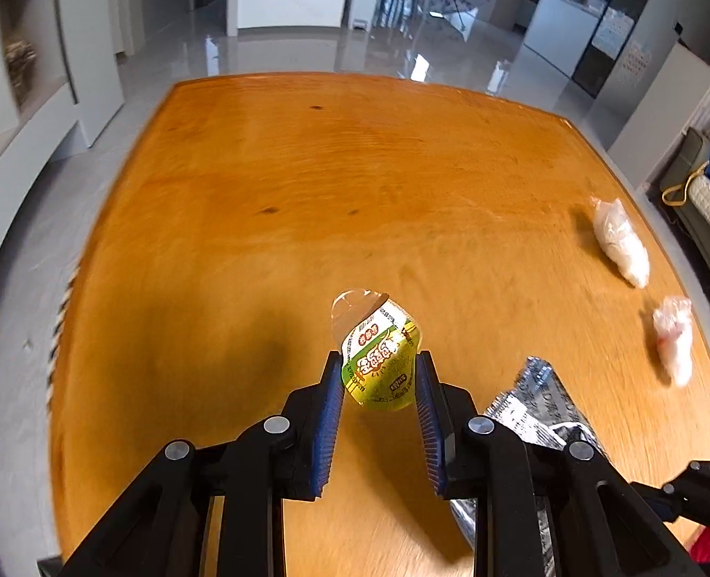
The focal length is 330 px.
the wooden table at pixel 326,206–the spot at 160,218 distance - 15.2 cm
the spot at 530,76–the spot at 309,304 distance - 316.6 cm
the spot at 297,502–the spot at 240,207 distance - 23.0 cm
